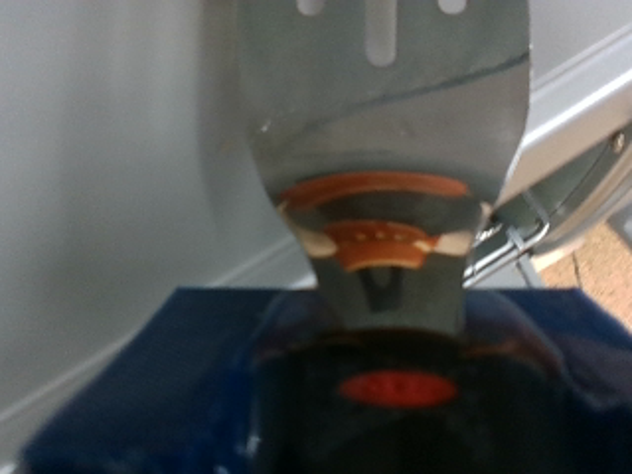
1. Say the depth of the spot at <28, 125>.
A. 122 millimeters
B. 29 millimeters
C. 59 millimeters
A
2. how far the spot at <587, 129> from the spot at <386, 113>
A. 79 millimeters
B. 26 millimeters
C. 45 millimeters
A
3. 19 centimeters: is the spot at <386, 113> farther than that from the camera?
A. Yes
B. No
B
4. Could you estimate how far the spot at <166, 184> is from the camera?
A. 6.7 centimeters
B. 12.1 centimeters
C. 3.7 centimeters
B
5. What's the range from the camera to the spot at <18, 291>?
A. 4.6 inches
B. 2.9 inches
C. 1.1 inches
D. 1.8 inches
A
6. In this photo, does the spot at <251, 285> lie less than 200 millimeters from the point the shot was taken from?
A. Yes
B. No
A
